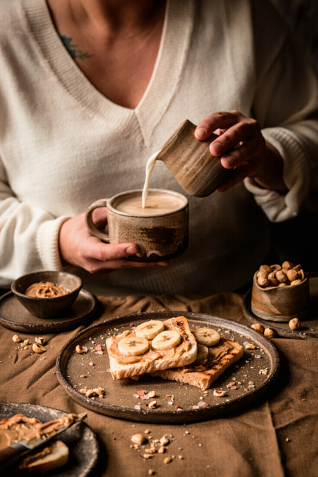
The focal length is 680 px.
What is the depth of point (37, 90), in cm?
105.2
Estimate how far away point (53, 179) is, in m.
1.068
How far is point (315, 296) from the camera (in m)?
0.957
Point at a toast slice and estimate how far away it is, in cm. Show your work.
Pixel: (205, 367)
Edges: (152, 375), (242, 348)
Size in pixels = sqrt((242 - 152)**2 + (375 - 348)**2) = 94 px
Physical size ~ 10.7 cm
Depth = focal length * physical size / size in pixels = 680 * 10.7 / 94 = 77.4 cm
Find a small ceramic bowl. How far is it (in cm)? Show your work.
Pixel: (47, 302)
Edges: (14, 295), (79, 291)
Size in pixels = sqrt((79 - 14)**2 + (295 - 291)**2) = 65 px
Physical size ~ 8.8 cm
Depth = focal length * physical size / size in pixels = 680 * 8.8 / 65 = 92.1 cm
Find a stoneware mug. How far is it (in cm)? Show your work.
Pixel: (145, 228)
Edges: (85, 216), (188, 236)
Size in pixels = sqrt((188 - 85)**2 + (236 - 216)**2) = 105 px
Physical size ~ 13.6 cm
Depth = focal length * physical size / size in pixels = 680 * 13.6 / 105 = 88.1 cm
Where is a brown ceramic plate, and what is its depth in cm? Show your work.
Pixel: (163, 390)
Edges: (58, 374), (276, 374)
Size in pixels = 276 - 58 = 218 px
Physical size ~ 24.9 cm
Depth = focal length * physical size / size in pixels = 680 * 24.9 / 218 = 77.7 cm
